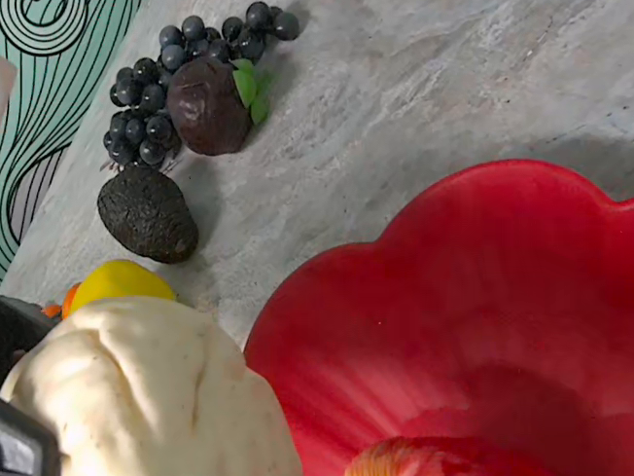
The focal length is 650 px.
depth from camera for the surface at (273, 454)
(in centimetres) 12.7 centimetres.
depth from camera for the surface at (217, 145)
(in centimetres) 44.5 centimetres.
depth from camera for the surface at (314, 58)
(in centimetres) 45.4 centimetres.
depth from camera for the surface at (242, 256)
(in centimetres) 41.0 centimetres.
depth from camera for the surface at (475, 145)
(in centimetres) 33.9 centimetres.
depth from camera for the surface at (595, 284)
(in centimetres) 24.1 centimetres.
